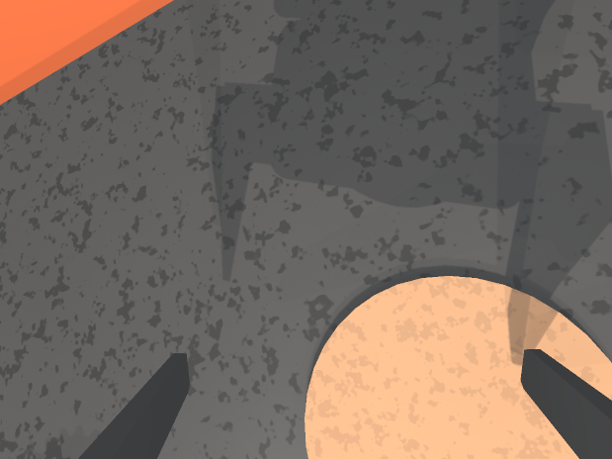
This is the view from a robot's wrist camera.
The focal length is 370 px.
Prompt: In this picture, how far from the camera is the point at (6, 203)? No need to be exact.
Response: About 7in.

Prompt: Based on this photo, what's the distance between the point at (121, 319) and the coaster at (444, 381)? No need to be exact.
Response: About 5in.

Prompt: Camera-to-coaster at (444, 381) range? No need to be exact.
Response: About 4in.

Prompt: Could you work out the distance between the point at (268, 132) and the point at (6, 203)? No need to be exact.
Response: About 6in.

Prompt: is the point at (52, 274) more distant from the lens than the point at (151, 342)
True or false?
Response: True.

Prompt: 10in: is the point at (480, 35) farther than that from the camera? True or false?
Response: False.

